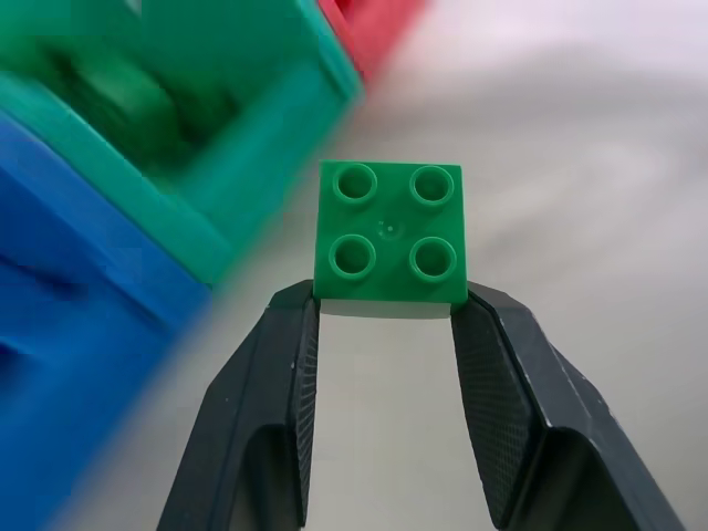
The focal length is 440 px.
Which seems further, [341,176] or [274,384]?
[341,176]

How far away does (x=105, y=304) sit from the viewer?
125mm

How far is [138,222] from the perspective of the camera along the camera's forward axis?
0.424ft

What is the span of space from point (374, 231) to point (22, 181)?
0.312 ft

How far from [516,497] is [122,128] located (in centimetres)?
20.4

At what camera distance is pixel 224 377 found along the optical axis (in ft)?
0.22

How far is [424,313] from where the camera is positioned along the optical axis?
0.317ft

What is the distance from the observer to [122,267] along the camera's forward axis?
126 mm

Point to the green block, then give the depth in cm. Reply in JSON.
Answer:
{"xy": [388, 233], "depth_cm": 9.2}

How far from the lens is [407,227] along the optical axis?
9.3 centimetres

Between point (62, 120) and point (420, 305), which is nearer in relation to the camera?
point (420, 305)

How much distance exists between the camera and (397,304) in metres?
0.09

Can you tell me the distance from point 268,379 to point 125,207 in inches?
3.50

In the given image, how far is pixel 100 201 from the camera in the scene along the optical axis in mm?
123

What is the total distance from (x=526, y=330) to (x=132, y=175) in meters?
0.12

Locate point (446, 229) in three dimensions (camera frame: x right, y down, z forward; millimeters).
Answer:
(20, -8, 92)

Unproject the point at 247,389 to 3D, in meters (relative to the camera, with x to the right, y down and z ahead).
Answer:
(-0.016, 0.018, 0.065)
